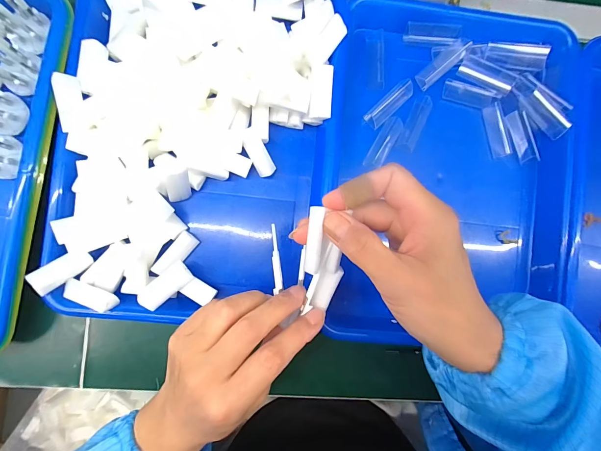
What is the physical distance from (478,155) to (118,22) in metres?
0.378

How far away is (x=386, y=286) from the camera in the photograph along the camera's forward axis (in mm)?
176

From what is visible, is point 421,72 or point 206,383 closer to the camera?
point 206,383

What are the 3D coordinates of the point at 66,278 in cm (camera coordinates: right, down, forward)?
(-20.6, 4.6, 26.7)

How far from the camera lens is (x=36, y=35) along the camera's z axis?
0.890 feet

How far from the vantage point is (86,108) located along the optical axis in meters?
0.262

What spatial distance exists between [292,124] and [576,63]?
290 mm

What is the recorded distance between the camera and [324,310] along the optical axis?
225mm

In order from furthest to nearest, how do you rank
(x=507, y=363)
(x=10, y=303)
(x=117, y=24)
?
1. (x=117, y=24)
2. (x=10, y=303)
3. (x=507, y=363)

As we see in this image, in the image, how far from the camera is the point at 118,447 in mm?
226

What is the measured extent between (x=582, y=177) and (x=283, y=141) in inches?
11.61

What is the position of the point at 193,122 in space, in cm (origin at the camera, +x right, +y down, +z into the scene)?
(-9.7, -9.4, 27.6)

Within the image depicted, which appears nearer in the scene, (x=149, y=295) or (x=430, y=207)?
(x=430, y=207)

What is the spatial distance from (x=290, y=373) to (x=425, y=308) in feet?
0.617

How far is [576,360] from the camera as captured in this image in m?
0.181

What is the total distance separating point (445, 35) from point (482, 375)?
12.28 inches

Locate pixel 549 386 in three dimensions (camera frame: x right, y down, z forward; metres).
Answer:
(0.145, 0.094, 0.177)

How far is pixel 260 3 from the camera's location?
291 millimetres

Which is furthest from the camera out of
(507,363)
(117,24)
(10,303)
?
(117,24)

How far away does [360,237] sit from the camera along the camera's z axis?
17.8 cm

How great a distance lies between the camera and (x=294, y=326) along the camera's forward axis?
0.682 ft

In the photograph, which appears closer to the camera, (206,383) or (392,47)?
(206,383)

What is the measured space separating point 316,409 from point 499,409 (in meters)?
0.215
